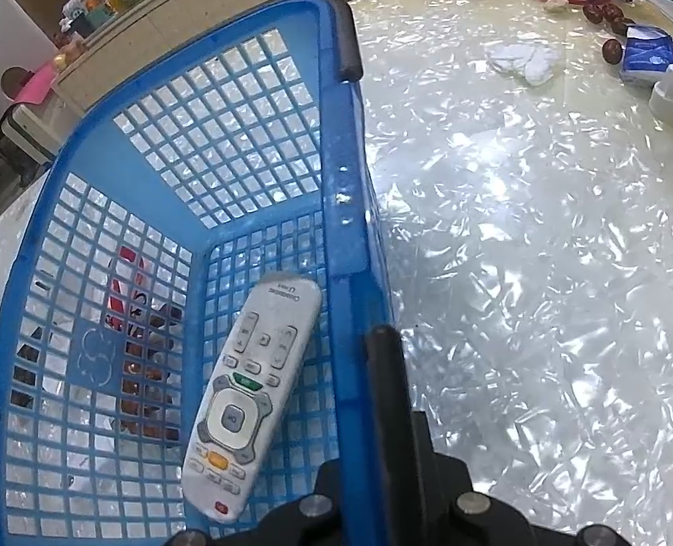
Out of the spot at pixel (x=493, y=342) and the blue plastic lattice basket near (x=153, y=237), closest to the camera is the spot at pixel (x=493, y=342).
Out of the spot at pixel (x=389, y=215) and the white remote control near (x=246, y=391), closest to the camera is the white remote control near (x=246, y=391).
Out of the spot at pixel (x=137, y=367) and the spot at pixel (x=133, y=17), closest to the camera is the spot at pixel (x=137, y=367).
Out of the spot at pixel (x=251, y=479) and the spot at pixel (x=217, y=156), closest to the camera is the spot at pixel (x=251, y=479).
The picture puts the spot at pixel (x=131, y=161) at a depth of 22.6 cm.
